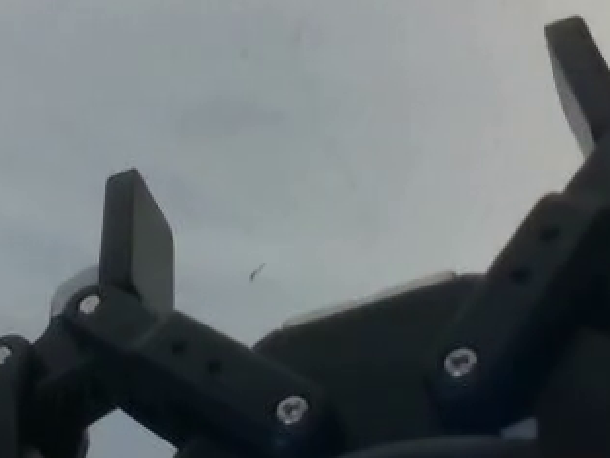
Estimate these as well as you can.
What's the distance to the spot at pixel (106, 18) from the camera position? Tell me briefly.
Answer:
The depth is 55.0cm.
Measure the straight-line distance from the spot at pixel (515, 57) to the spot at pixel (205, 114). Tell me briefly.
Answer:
Roughly 15.0cm.
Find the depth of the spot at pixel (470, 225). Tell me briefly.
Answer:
I'd estimate 63.8cm.
